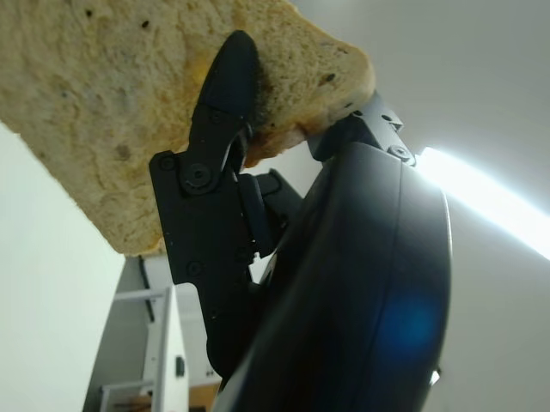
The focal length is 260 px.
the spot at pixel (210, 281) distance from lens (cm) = 7.5
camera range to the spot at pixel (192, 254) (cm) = 7.6
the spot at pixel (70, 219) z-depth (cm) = 38.9
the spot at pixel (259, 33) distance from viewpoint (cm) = 10.1
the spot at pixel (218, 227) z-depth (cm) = 7.7
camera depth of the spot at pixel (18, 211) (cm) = 27.4
